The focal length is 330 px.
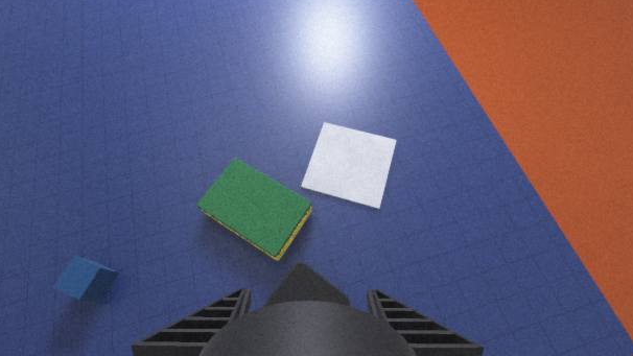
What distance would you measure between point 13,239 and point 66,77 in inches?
9.24

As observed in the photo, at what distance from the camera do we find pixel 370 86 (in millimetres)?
441

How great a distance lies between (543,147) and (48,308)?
1.588 metres

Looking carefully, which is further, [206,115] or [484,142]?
[206,115]

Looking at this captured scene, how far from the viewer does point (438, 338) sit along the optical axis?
0.135 metres

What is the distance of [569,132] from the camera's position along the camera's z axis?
1.371 metres

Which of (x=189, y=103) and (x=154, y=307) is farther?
(x=189, y=103)

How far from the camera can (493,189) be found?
374mm

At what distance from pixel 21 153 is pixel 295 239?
1.214ft

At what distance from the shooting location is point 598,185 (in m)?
1.270

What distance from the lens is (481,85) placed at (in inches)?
58.50

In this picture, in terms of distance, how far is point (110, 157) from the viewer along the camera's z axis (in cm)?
40.8

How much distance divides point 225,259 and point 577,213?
1.378 m

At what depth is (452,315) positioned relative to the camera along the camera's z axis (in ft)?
1.054

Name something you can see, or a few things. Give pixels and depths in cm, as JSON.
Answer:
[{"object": "cube", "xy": [86, 280], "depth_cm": 31.4}, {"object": "tile", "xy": [350, 165], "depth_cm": 38.9}, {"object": "sponge", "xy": [256, 208], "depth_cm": 34.7}]

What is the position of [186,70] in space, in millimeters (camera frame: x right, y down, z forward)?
(-185, -153, 463)

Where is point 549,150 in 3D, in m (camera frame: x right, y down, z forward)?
(0.944, -0.110, 1.338)
